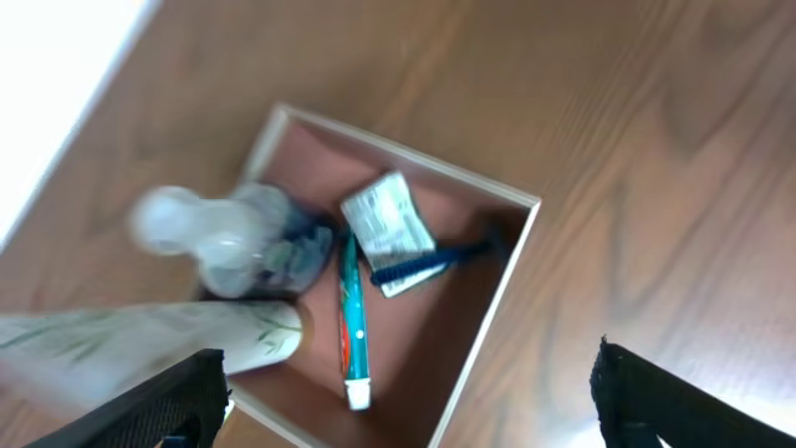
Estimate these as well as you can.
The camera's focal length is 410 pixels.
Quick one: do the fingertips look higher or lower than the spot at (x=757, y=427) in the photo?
Higher
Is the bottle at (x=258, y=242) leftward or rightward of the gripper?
Left
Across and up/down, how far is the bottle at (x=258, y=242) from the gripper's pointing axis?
Left by 8.7 centimeters, down by 4.6 centimeters
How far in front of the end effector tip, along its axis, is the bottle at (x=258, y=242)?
14.6 centimeters
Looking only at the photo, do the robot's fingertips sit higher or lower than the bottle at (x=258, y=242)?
Lower
